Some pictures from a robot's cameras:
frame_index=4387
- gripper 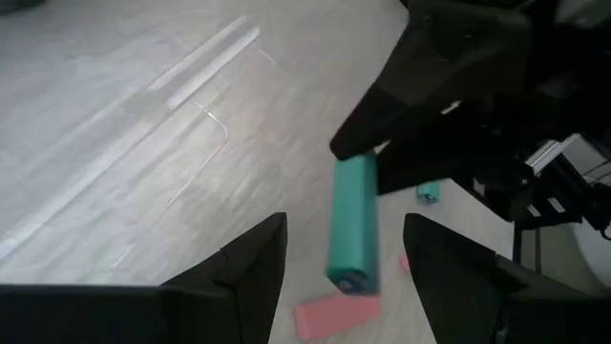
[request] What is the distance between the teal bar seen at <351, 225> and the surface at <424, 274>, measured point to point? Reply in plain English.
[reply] From the teal bar seen at <351, 225> to the surface at <424, 274> it is 0.039 meters.
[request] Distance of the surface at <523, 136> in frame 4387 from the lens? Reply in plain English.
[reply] Seen from the camera, the surface at <523, 136> in frame 4387 lies at a depth of 0.149 meters.
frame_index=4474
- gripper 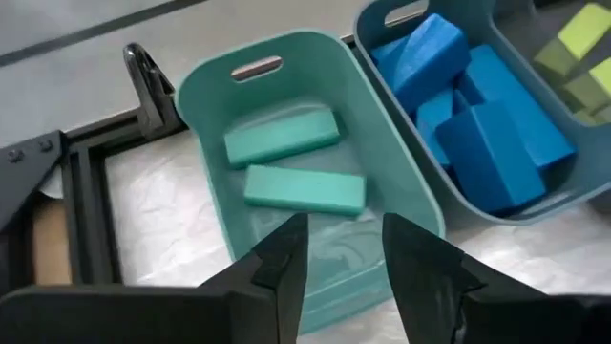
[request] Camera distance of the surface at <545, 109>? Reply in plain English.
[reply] The range from the camera to the surface at <545, 109> is 0.196 meters.
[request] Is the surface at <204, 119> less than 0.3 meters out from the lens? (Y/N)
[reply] Y
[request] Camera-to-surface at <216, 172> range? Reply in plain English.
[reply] The camera depth at the surface at <216, 172> is 0.191 meters.
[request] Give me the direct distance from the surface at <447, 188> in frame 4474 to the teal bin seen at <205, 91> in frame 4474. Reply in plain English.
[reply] The distance of the surface at <447, 188> in frame 4474 from the teal bin seen at <205, 91> in frame 4474 is about 0.148 meters.
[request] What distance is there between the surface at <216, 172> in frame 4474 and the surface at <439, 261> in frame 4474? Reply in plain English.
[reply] The straight-line distance between the surface at <216, 172> in frame 4474 and the surface at <439, 261> in frame 4474 is 0.151 meters.
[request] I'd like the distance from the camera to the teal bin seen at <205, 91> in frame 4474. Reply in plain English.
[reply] Seen from the camera, the teal bin seen at <205, 91> in frame 4474 lies at a depth of 0.189 meters.
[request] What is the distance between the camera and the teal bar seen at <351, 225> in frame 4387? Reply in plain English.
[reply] As far as I can tell, the teal bar seen at <351, 225> in frame 4387 is 0.122 meters from the camera.
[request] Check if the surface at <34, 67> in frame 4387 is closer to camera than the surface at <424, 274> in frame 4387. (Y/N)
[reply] N
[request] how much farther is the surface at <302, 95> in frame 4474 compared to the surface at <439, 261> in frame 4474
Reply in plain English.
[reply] Measured from the camera, the surface at <302, 95> in frame 4474 sits behind the surface at <439, 261> in frame 4474 by 0.157 meters.
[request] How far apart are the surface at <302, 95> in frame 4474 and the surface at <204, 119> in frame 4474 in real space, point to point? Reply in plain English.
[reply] The distance from the surface at <302, 95> in frame 4474 to the surface at <204, 119> in frame 4474 is 0.073 meters.
